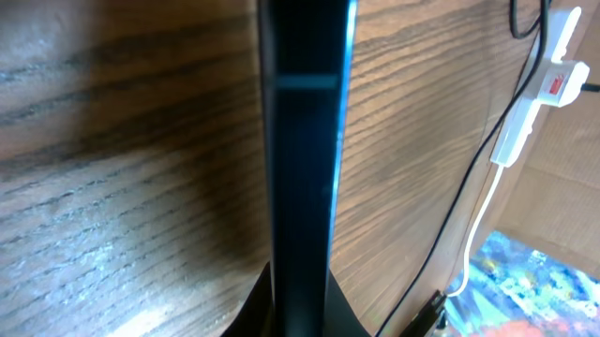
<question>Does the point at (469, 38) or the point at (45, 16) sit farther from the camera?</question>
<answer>The point at (469, 38) is the more distant one.</answer>
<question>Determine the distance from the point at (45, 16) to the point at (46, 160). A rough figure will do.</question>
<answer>4 cm or so.</answer>
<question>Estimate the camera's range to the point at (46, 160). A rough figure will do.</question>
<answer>The point at (46, 160) sits about 8 cm away.</answer>
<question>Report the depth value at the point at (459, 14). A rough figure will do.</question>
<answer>About 21 cm from the camera.</answer>
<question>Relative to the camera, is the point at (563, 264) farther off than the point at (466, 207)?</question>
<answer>yep</answer>
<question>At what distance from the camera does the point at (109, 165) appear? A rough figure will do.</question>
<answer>9 cm from the camera.</answer>
